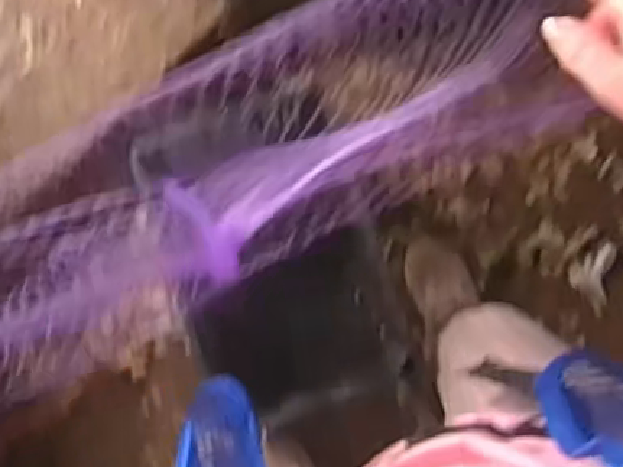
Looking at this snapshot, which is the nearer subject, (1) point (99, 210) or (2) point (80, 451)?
(1) point (99, 210)

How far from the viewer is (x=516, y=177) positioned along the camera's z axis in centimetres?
133.9

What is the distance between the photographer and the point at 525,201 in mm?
1346

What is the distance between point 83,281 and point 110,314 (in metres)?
0.865

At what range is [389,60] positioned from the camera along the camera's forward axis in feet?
1.611

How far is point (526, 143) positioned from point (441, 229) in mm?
191

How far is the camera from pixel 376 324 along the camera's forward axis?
1306mm

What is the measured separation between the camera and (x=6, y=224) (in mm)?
429

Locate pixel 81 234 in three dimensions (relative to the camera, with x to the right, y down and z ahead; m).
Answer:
(-0.131, 0.001, 0.447)

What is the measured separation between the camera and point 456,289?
4.172 feet

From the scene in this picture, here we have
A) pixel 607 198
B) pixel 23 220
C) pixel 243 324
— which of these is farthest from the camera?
pixel 607 198

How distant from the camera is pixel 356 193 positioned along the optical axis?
45.4 centimetres

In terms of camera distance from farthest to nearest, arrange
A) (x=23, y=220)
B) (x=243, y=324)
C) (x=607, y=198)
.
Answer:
(x=607, y=198) > (x=243, y=324) > (x=23, y=220)

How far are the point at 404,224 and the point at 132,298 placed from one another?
47.0cm

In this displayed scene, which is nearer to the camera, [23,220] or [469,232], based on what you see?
[23,220]

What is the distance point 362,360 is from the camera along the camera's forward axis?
1328mm

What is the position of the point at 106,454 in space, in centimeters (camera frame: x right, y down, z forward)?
(-35.3, 38.1, 132.8)

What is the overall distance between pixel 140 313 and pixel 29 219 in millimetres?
913

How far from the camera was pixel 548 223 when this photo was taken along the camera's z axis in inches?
52.02

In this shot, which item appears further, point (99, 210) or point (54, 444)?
point (54, 444)

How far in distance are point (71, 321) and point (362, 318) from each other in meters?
0.875

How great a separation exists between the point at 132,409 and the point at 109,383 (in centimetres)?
6.0

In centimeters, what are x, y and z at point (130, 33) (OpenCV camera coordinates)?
(-28.6, -31.3, 126.2)
